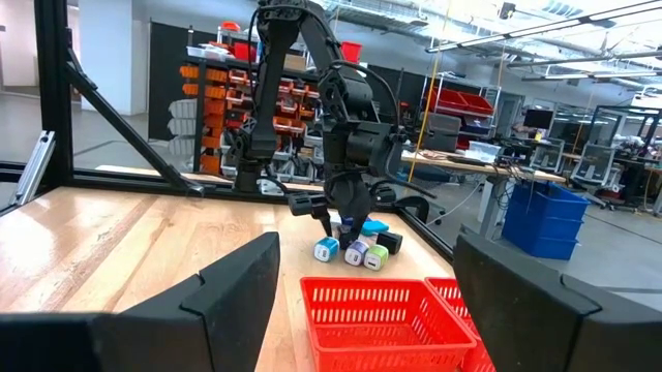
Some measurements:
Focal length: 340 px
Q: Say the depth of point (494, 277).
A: approximately 8.2 centimetres
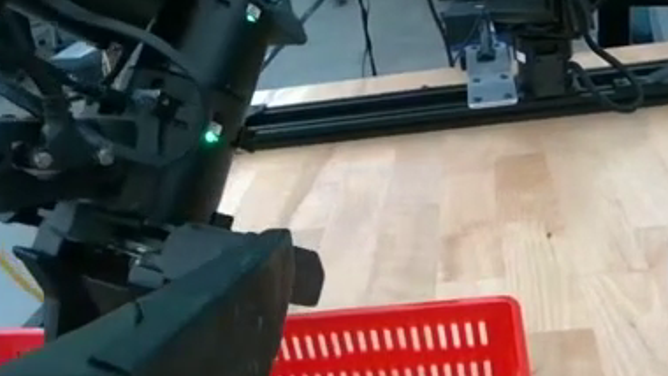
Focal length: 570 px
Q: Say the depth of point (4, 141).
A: approximately 20.5 centimetres
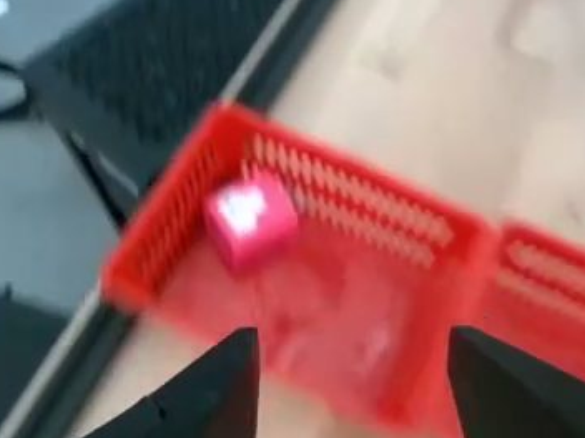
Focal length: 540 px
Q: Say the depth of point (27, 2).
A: approximately 145.6 centimetres
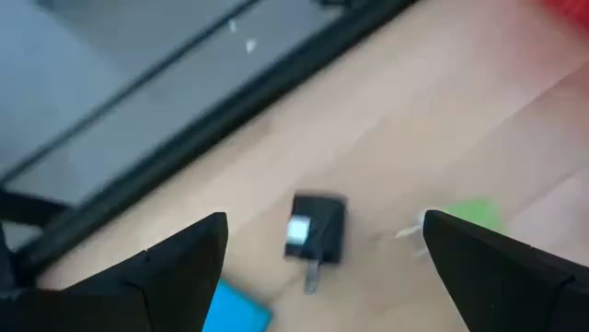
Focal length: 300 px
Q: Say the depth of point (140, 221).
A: approximately 24.4 centimetres
